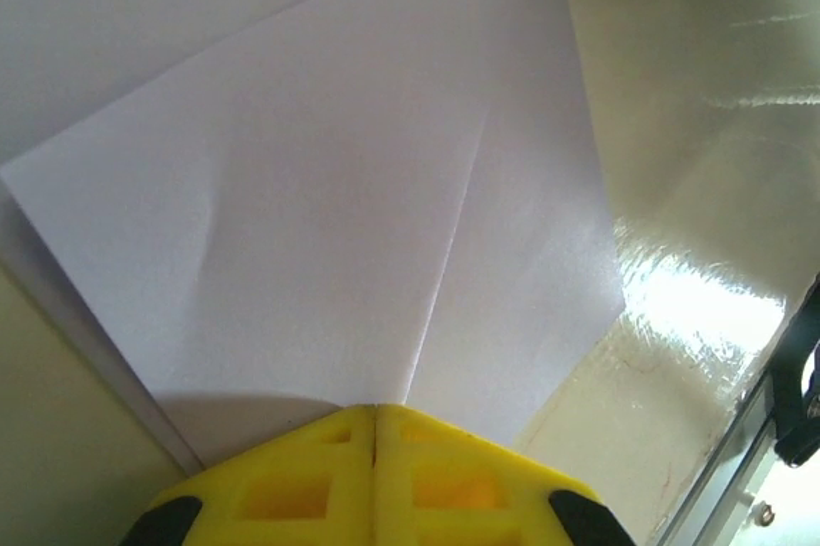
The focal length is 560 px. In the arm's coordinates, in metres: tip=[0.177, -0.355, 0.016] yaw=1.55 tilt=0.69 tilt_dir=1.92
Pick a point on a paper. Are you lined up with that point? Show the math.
Paper: at (346, 209)
Going straight down, the gripper lands at: (368, 430)
Offset right in the picture ≈ -0.004 m
Offset up in the picture ≈ 0.039 m
Picture right, in the arm's axes = (cos(yaw), sin(yaw)) = (cos(1.55), sin(1.55)) = (0.021, 1.000)
Picture up, in the arm's axes = (-sin(yaw), cos(yaw)) = (-1.000, 0.021)
Move = offset right × picture right + offset up × picture up = -0.004 × (0.021, 1.000) + 0.039 × (-1.000, 0.021) = (-0.039, -0.003) m
Target = tip + move = (0.177, -0.355) + (-0.039, -0.003) = (0.138, -0.358) m
Distance to move = √((-0.039)² + (-0.003)²) = 0.039 m
Lined up (within 0.02 m)? 0.039 ≥ 0.02, so no
